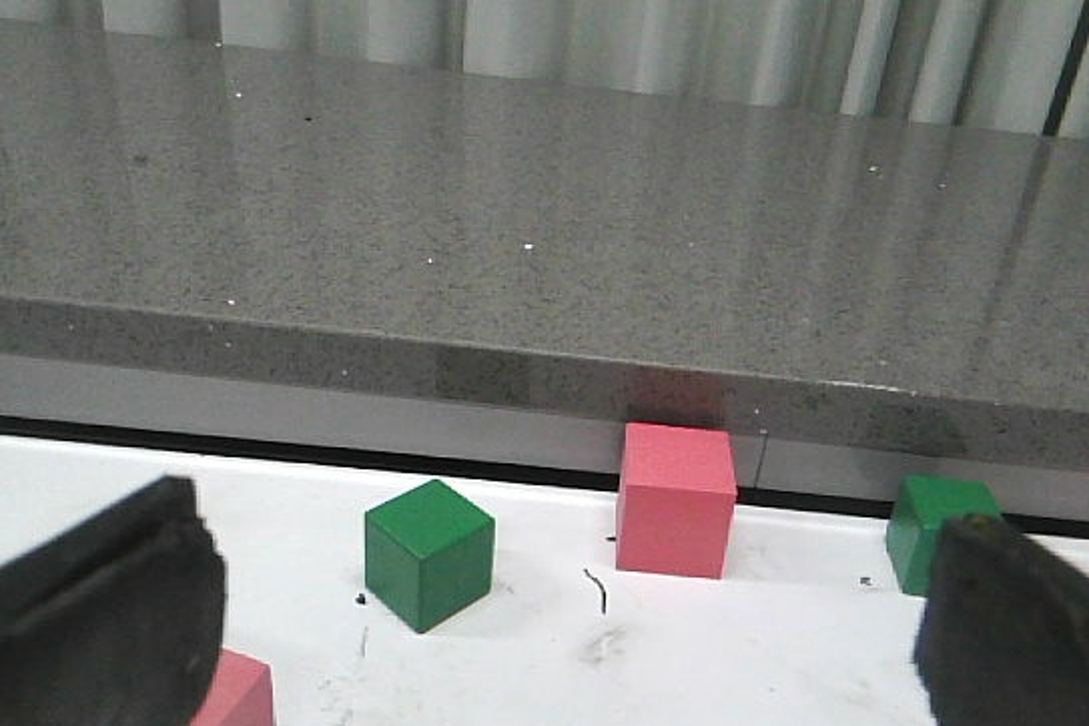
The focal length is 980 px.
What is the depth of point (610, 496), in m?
0.60
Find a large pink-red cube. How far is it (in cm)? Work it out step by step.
Location: (676, 500)
Edges: (669, 572), (683, 428)
Span in pixels = √((683 - 669)² + (572 - 428)²) = 145 px
Physical span ≈ 8.0 cm
Distance = focal length · physical span / span in pixels = 980 · 8.0 / 145 = 54.1 cm
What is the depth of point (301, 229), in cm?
68.1
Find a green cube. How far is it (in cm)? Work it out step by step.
Location: (430, 540)
Edges: (370, 587), (488, 516)
Span in pixels = √((488 - 370)² + (587 - 516)²) = 138 px
Physical span ≈ 7.2 cm
Distance = focal length · physical span / span in pixels = 980 · 7.2 / 138 = 51.1 cm
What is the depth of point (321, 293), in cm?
60.0
